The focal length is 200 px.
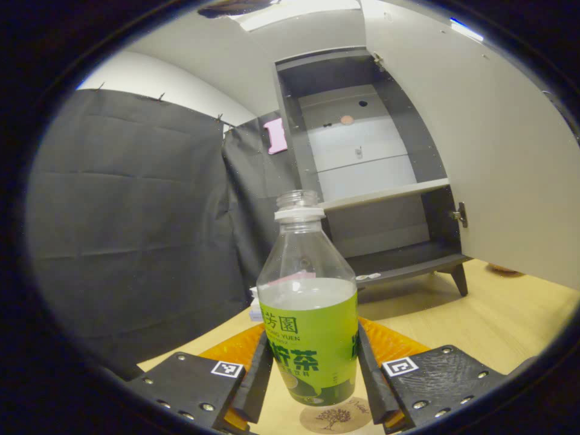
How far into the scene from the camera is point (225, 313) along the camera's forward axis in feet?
3.121

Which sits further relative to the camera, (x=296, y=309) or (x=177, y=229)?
(x=177, y=229)

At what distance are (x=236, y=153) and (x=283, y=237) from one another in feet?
4.556

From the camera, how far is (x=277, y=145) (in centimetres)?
125.1

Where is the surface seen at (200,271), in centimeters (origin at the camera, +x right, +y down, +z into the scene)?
(-50.1, 33.3, 95.0)

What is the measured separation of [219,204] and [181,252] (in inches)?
17.08

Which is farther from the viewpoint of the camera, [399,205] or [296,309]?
[399,205]

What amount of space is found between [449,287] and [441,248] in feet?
0.506

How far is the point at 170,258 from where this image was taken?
839 mm

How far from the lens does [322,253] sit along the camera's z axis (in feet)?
0.348

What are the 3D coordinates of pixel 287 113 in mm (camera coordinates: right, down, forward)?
(-13, -340, 483)

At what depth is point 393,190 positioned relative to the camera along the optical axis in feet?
1.254

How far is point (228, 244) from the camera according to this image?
1.149 metres

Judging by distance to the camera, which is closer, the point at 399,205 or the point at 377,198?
the point at 377,198

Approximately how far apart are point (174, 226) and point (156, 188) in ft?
0.847

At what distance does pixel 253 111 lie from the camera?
274.3 cm

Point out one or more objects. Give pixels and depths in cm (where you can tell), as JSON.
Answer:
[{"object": "white wall", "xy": [161, 75]}, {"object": "bright ceiling light", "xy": [294, 9]}, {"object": "bottle", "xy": [308, 314], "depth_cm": 8.6}, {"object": "coaster", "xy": [336, 418]}]

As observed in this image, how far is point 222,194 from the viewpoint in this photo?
1.244 metres
